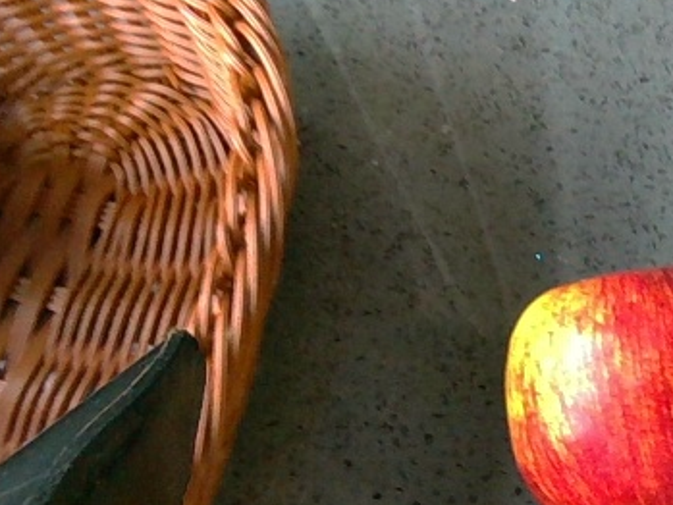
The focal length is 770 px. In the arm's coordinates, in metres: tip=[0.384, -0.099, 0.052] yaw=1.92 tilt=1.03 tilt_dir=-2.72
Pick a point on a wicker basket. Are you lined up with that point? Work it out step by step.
Wicker basket: at (107, 43)
Spot straight below the gripper: (516, 465)
Error right in the image ≈ -0.150 m
Error up in the image ≈ 0.161 m
Image right, in the arm's axes = (cos(yaw), sin(yaw)) = (cos(1.92), sin(1.92)) = (-0.342, 0.940)
Image up, in the arm's axes = (-sin(yaw), cos(yaw)) = (-0.940, -0.342)
Move = error right · image right + error up · image up = -0.150 · (-0.342, 0.940) + 0.161 · (-0.940, -0.342) = (-0.100, -0.196) m
Goal = tip + move = (0.384, -0.099) + (-0.100, -0.196) = (0.284, -0.295) m
Length of the move = √((-0.100)² + (-0.196)²) = 0.220 m
Lined up (within 0.02 m)? 0.220 ≥ 0.02, so no
